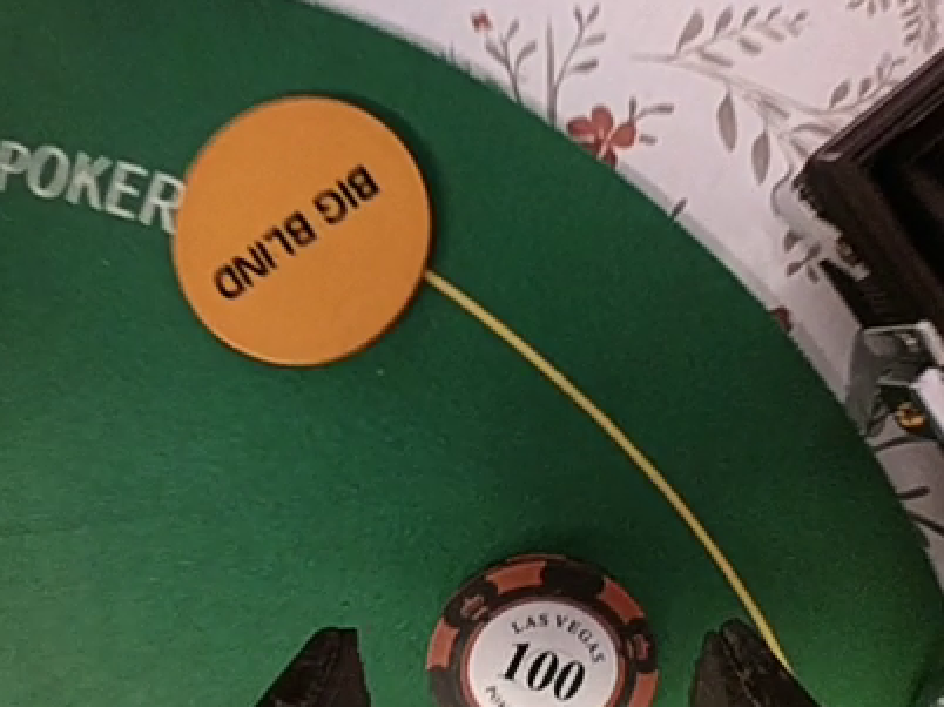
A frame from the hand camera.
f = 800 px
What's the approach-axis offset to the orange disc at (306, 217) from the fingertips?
Looks like 68 millimetres.
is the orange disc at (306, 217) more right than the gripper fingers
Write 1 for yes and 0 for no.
0
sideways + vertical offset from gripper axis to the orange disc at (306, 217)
Go 39 millimetres to the left and 33 millimetres up.
